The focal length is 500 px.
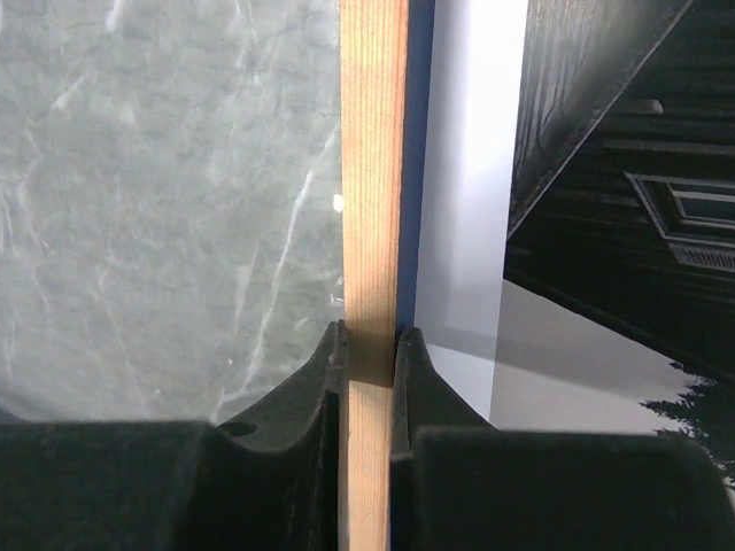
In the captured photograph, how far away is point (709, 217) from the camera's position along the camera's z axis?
0.103m

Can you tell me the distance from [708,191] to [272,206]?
119 millimetres

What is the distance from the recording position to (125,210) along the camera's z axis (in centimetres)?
19.5

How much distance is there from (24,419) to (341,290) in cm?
29.4

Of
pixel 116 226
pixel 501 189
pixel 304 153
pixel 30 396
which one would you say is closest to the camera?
pixel 501 189

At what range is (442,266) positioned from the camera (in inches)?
5.48

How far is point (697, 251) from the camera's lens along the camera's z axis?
0.351 feet

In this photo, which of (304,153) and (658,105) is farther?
(304,153)

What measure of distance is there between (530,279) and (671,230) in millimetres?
35

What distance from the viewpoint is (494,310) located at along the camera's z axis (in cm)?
13.8

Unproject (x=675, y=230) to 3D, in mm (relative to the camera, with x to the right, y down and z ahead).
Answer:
(69, -10, 107)

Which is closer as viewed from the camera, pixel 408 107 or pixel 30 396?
pixel 408 107

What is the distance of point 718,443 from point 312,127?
14.0 cm

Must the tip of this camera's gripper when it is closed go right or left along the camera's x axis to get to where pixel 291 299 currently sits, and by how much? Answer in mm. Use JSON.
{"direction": "left", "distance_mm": 30}

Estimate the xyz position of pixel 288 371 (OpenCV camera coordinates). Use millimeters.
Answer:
(-30, 38, 198)

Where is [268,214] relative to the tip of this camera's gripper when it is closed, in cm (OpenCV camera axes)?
(-3.6, -3.8, 1.4)

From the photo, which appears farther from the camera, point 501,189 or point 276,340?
point 276,340

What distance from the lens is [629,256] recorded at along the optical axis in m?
0.114

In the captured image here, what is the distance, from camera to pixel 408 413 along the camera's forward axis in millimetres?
82

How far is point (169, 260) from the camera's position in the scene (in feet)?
0.647

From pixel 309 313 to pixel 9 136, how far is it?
14.2cm

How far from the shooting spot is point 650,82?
3.80 inches

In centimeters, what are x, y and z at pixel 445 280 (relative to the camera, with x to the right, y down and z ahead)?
(2.2, 0.1, 14.1)

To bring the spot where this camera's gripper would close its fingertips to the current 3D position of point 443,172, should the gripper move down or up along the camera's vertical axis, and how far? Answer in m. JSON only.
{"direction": "up", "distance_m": 0.044}

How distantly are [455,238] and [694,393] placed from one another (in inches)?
2.90

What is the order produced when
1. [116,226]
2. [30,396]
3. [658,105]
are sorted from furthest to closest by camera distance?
1. [30,396]
2. [116,226]
3. [658,105]

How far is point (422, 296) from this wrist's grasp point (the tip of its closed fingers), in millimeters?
17
